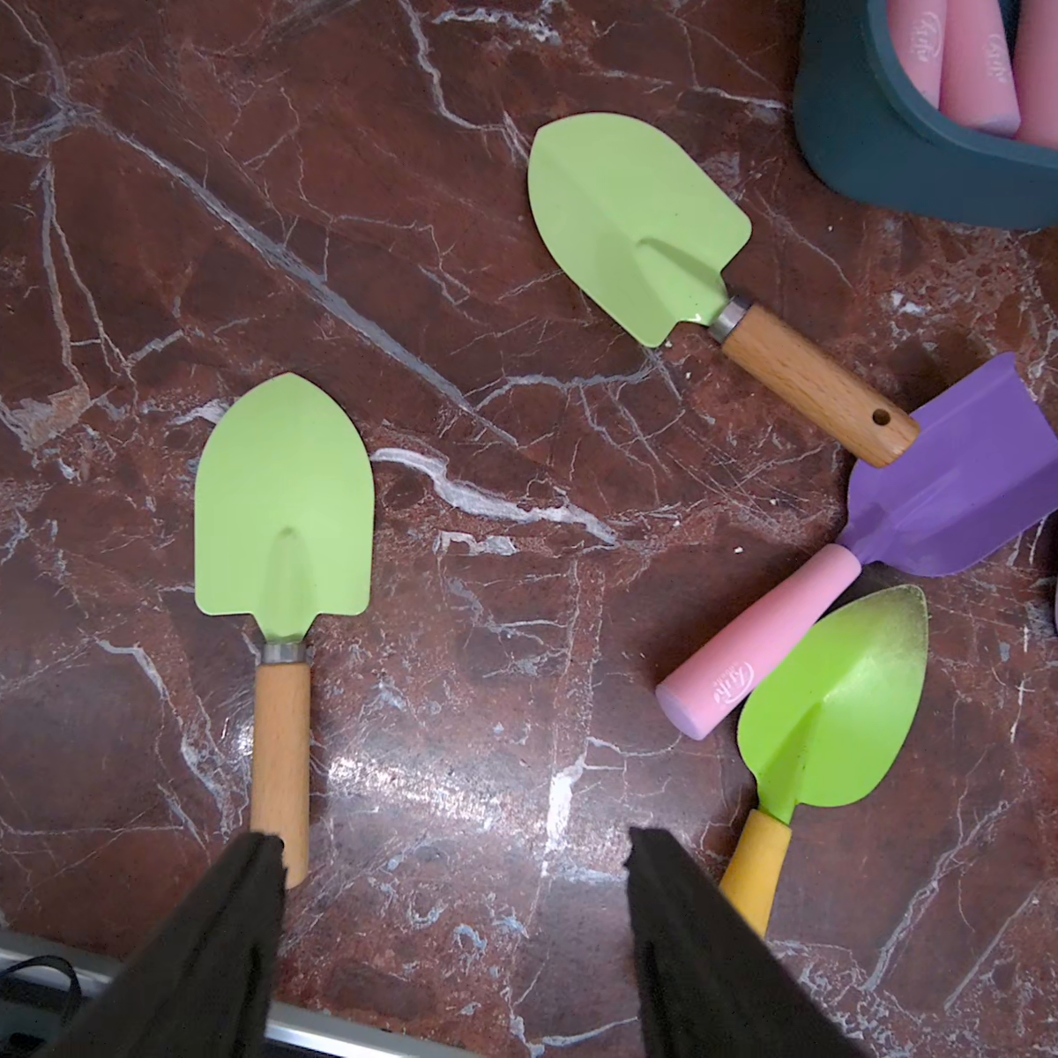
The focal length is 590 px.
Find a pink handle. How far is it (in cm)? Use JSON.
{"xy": [757, 641], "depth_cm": 24.4}
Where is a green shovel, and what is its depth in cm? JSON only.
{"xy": [281, 472], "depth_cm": 25.3}
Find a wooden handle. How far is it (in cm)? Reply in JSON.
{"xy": [775, 354], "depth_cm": 24.2}
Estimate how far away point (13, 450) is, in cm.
25.3
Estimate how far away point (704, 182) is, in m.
0.26
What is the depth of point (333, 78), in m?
0.25
